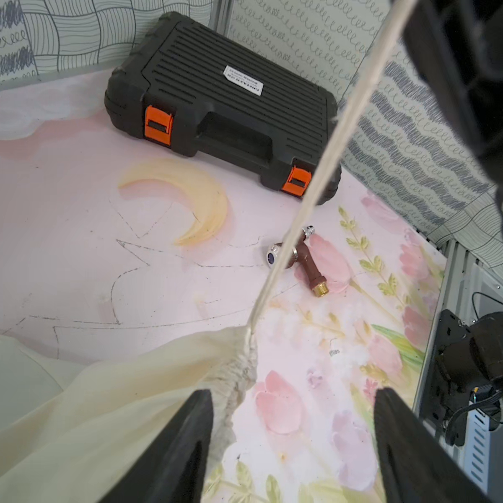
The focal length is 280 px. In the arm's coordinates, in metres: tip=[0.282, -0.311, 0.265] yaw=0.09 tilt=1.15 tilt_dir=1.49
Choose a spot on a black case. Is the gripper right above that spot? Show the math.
Black case: pixel (269, 133)
Going straight down, the gripper lands at: (204, 451)
Error right in the image: about 0.021 m
Error up in the image: about 0.403 m
Image right, in the arm's axes = (cos(yaw), sin(yaw)) = (cos(0.09), sin(0.09)) = (0.996, 0.090)
Image up, in the arm's axes = (-sin(yaw), cos(yaw)) = (-0.090, 0.996)
Move = error right * image right + error up * image up = 0.021 * (0.996, 0.090) + 0.403 * (-0.090, 0.996) = (-0.015, 0.403) m
New position = tip + move = (0.282, -0.311) + (-0.015, 0.403) = (0.267, 0.092) m
Length of the move = sqrt((-0.015)^2 + 0.403^2) = 0.403 m
Lined up (within 0.02 m)? 0.403 >= 0.02, so no
